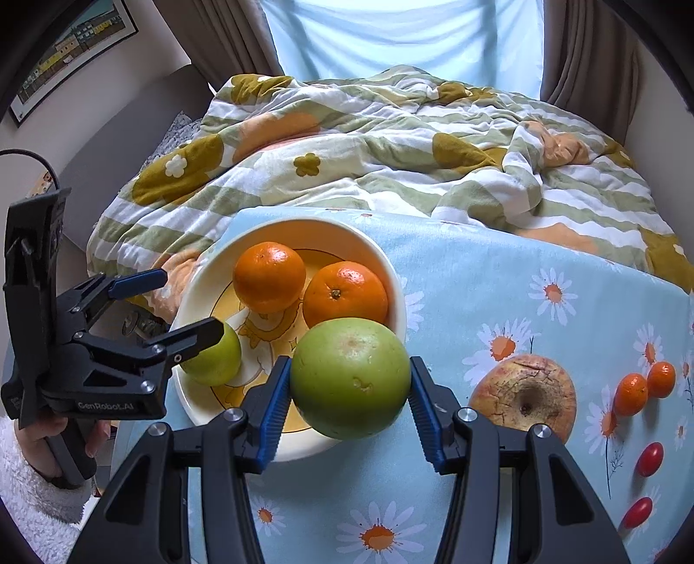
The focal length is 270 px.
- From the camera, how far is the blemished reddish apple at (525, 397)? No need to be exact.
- approx. 113 millimeters
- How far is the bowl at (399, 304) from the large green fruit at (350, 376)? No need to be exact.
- approx. 94 millimeters
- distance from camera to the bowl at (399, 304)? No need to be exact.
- approx. 173 millimeters
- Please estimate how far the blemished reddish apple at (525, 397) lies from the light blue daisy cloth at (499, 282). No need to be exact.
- approx. 116 millimeters
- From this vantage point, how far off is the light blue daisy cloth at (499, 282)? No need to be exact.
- approx. 202 millimeters
